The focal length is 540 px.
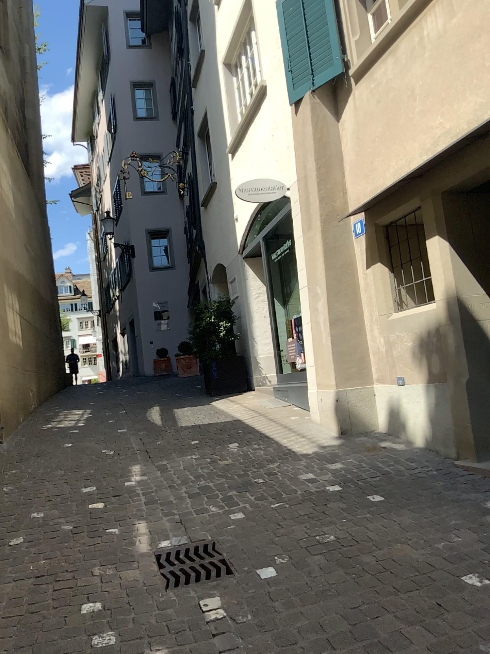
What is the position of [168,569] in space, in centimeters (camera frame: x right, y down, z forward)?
(-42, 132, 294)

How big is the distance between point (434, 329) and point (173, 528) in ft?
8.47

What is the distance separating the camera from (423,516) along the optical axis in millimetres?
3275

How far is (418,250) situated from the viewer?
478cm

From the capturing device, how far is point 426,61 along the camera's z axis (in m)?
4.37

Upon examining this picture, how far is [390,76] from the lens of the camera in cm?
490

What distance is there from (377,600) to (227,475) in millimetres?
2147

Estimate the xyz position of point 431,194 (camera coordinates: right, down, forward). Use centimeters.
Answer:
(153, -108, 448)

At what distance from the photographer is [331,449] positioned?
16.3ft

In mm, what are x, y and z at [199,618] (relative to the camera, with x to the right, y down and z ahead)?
(-212, 1326, 2463)

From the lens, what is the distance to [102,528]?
3.54 meters

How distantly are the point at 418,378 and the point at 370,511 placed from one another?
1.64 m

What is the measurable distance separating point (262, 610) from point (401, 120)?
3991 mm

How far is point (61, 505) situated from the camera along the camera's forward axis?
13.1ft

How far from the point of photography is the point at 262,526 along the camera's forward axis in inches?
134

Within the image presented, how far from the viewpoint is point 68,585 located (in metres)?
2.82

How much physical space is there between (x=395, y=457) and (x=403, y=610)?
224cm
